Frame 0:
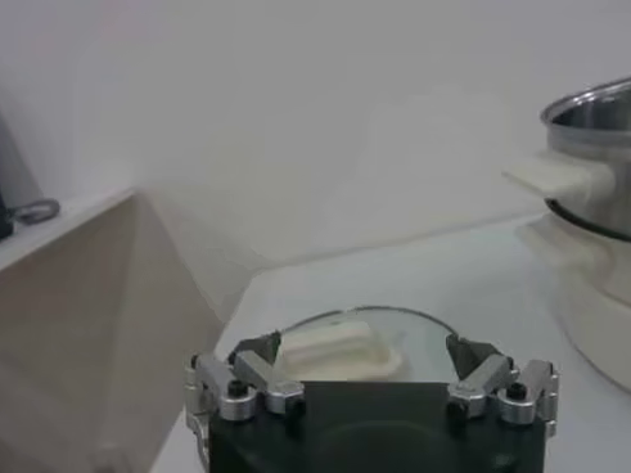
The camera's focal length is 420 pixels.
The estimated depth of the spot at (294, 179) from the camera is 72.2 centimeters.
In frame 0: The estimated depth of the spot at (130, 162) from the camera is 74.7 centimeters.
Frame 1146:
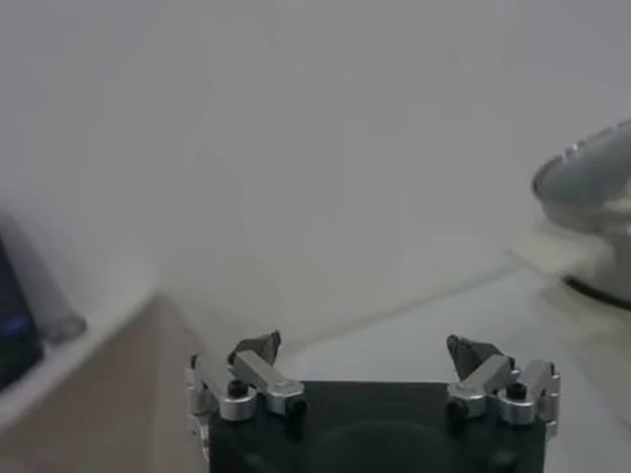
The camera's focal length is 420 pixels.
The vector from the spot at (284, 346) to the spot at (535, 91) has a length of 59.6 centimeters.
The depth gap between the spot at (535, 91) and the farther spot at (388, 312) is 11.3 centimeters.
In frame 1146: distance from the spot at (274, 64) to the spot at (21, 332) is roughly 62.3 centimeters
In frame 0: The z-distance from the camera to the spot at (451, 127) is 66.1 centimeters.
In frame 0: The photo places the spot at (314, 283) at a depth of 67.0 centimeters.
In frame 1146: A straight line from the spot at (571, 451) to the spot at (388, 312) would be 39.5 centimeters long.
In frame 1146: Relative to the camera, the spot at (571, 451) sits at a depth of 35.3 centimeters.
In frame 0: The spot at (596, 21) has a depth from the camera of 57.9 centimeters.
